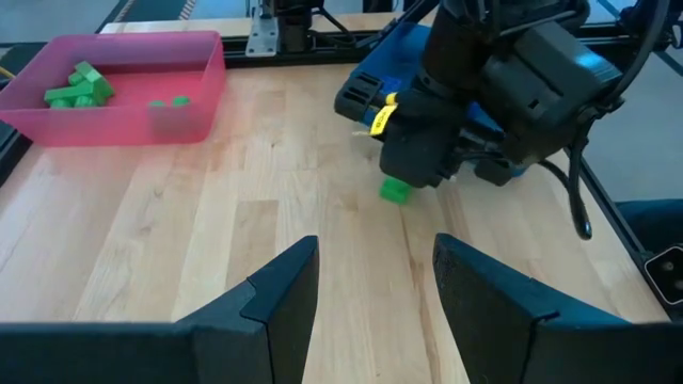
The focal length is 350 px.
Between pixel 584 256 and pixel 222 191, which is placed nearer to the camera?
pixel 584 256

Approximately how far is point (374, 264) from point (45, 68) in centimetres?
54.3

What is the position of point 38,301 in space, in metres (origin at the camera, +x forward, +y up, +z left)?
(0.333, -0.103, 0.298)

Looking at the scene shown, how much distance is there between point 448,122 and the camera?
28.4 cm

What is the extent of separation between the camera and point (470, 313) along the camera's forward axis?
0.266 ft

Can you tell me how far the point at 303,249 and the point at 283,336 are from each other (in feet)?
0.095

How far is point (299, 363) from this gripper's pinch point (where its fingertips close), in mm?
40

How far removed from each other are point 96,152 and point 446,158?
452 millimetres

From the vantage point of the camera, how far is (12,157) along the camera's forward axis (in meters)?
0.442

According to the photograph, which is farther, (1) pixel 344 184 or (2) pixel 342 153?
(2) pixel 342 153

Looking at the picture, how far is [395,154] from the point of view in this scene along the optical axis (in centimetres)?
29.2

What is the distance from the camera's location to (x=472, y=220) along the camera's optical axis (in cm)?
38.7

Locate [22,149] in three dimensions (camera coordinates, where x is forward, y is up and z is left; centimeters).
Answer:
(45.4, 6.1, 42.7)

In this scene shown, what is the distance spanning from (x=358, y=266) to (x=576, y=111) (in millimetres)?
230

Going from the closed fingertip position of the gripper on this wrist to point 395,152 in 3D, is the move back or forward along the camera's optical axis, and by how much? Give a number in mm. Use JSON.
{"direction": "forward", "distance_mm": 182}

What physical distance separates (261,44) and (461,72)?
0.431 meters

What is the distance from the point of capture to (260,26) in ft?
2.020

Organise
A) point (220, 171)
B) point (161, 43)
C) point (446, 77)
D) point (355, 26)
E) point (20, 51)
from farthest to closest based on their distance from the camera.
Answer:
point (20, 51)
point (355, 26)
point (161, 43)
point (220, 171)
point (446, 77)

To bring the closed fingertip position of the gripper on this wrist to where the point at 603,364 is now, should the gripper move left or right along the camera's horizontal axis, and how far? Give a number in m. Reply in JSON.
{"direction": "right", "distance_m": 0.023}

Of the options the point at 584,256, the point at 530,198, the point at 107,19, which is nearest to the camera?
the point at 584,256

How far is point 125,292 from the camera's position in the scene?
33.9cm

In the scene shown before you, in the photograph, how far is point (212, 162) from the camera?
0.446 m

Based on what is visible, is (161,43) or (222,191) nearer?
(222,191)

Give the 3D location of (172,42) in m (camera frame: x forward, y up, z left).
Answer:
(0.537, 0.240, 0.269)

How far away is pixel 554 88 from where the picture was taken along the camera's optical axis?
0.204m

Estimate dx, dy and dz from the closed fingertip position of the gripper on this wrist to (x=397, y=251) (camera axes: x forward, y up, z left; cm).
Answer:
(25.5, -4.0, -4.6)

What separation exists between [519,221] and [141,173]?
0.459 metres
